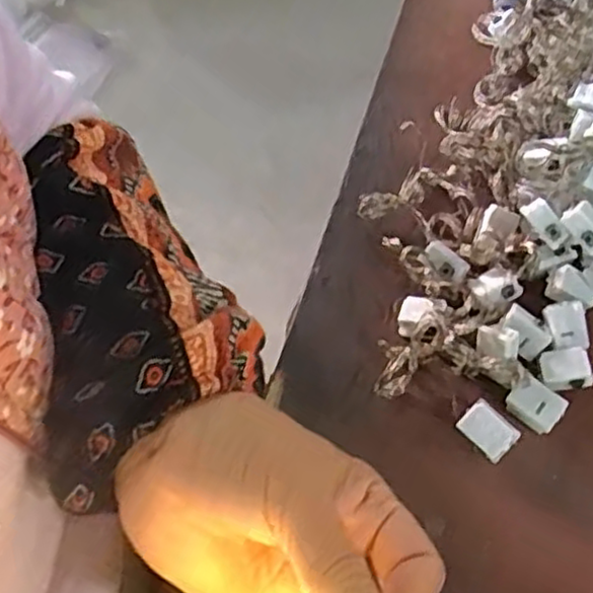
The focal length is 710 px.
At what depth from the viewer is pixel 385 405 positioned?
373 mm

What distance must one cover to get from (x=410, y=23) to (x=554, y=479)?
403 mm

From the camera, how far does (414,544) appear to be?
0.252 meters

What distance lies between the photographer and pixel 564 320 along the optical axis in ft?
1.222

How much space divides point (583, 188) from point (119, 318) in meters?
0.260

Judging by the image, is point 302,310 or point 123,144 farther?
point 302,310

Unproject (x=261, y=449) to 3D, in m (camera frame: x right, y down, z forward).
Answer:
(-0.011, 0.051, 0.242)

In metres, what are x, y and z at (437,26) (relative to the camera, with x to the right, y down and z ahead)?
(0.115, -0.221, 0.567)

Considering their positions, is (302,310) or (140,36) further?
(140,36)

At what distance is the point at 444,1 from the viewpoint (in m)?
0.587

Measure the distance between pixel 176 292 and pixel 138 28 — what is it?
146.7 centimetres

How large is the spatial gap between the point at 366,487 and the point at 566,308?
0.175 meters

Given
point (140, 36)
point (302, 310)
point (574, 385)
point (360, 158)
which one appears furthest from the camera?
point (140, 36)

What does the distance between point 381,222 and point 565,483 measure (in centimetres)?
18.0

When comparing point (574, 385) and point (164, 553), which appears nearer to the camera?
point (164, 553)

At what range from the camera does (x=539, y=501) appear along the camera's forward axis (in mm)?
332

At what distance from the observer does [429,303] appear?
382mm

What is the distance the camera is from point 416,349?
36.2 cm

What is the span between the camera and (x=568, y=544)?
320 mm

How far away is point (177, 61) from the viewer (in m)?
1.571

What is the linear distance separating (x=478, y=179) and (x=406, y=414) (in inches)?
6.24

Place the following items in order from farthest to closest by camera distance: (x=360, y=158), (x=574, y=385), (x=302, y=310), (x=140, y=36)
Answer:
(x=140, y=36) → (x=360, y=158) → (x=302, y=310) → (x=574, y=385)

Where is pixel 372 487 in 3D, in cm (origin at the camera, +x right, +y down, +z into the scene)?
(2.9, 7.1, 26.6)
